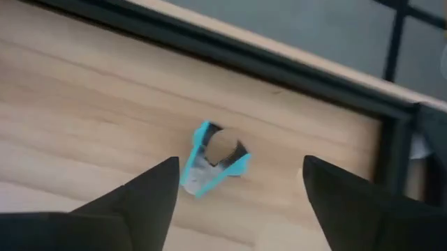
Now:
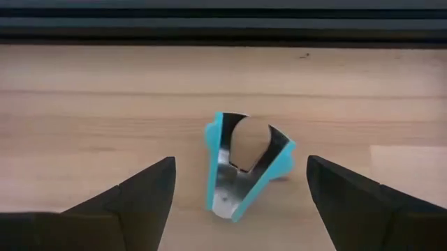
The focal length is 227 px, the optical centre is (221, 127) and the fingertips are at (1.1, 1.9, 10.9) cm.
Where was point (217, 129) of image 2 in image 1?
[202, 133]
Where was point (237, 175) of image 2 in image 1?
[206, 166]
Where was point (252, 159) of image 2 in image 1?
[220, 158]
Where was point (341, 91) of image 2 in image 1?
[292, 125]
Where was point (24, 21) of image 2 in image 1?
out of view
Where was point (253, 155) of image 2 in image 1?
[221, 155]
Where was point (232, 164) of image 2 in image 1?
[205, 158]
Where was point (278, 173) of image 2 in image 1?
[233, 172]
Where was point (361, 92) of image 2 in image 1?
[305, 130]
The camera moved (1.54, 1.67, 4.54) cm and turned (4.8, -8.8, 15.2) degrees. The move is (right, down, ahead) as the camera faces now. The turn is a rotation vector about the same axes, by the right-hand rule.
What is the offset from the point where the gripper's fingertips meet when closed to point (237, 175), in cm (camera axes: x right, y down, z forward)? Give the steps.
Same point in image 1: (206, 166)
Lens distortion: small
With the camera's turn undone = (206, 166) rotated by (-4.8, 8.8, -15.2) degrees = (254, 184)
Shift in x = 254 - 237 = 17 px
Pixels from centre = 254 - 221 = 33 px
Depth = (focal length * move right - pixels from centre * move ahead) / shift = (227 * 1.54 - 33 * 4.54) / 17 = (349.58 - 149.82) / 17 = 199.76 / 17 = 11.8 cm
Right of the camera = (x - centre x) * depth / focal length = (237 - 221) * 11.8 / 227 = 0.8 cm
Down from the camera = (y - centre y) * depth / focal length = (175 - 127) * 11.8 / 227 = 2.5 cm
Offset = (right, down, depth) - fingertips = (0.8, 2.5, 11.8) - (1.1, 1.9, 10.9) = (-0.3, 0.6, 0.9) cm
Would the fingertips close on that exact spot? maybe
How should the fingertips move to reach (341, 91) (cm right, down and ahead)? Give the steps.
Same point in image 1: (292, 125)
Lens distortion: small
With the camera's turn undone = (292, 125) rotated by (-4.8, 8.8, -15.2) degrees = (331, 120)
Shift in y = 120 - 91 = 29 px
Pixels from centre = 120 - 127 = -7 px
Depth = (focal length * move down - pixels from centre * move ahead) / shift = (227 * 1.67 - (-7) * 4.54) / 29 = (379.09 - (-31.78)) / 29 = 410.87 / 29 = 14.2 cm
Right of the camera = (x - centre x) * depth / focal length = (341 - 221) * 14.2 / 227 = 7.5 cm
Down from the camera = (y - centre y) * depth / focal length = (91 - 127) * 14.2 / 227 = -2.3 cm
Offset = (right, down, depth) - fingertips = (7.5, -2.3, 14.2) - (1.1, 1.9, 10.9) = (6.4, -4.2, 3.3) cm
Would the fingertips close on that exact spot? no
